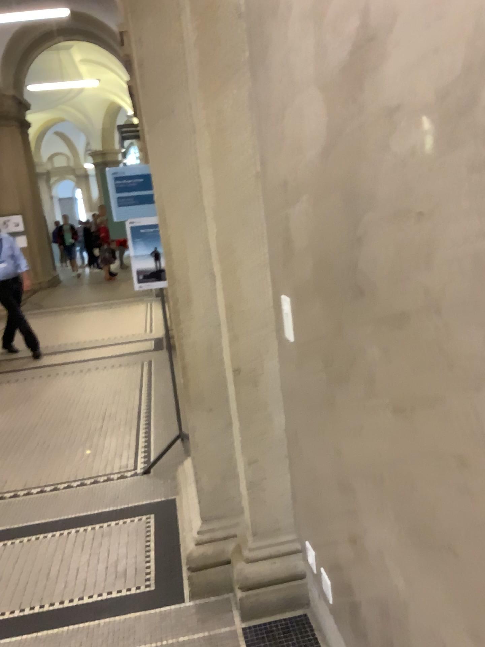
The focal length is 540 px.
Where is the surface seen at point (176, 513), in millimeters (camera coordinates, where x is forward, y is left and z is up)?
(2682, 330, -947)

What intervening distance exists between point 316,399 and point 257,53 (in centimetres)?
103

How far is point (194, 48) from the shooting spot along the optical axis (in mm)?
1760

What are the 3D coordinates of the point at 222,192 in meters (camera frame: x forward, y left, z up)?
(1.83, 0.07, 0.44)

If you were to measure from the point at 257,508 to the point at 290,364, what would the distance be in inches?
25.6

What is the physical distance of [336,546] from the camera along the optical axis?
5.11ft

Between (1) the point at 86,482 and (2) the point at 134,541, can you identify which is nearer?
(2) the point at 134,541

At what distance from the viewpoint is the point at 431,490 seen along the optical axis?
35.2 inches

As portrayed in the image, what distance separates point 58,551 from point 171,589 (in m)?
0.69

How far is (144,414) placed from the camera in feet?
13.7

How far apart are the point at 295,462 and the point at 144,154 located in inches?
48.1

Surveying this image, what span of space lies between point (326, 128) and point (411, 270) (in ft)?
1.47

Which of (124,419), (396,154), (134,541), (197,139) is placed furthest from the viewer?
(124,419)

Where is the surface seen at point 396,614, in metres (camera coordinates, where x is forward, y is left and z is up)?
(1.14, -0.32, -0.62)

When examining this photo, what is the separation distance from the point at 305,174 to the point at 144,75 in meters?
0.89

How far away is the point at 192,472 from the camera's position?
2.23 metres

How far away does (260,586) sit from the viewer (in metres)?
2.07

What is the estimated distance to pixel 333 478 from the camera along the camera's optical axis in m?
1.49

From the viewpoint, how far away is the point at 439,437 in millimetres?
838

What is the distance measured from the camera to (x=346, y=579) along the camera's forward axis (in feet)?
4.92

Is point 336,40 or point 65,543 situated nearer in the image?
point 336,40

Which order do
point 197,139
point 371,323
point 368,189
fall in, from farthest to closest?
point 197,139
point 371,323
point 368,189

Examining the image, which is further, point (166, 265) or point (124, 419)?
point (124, 419)
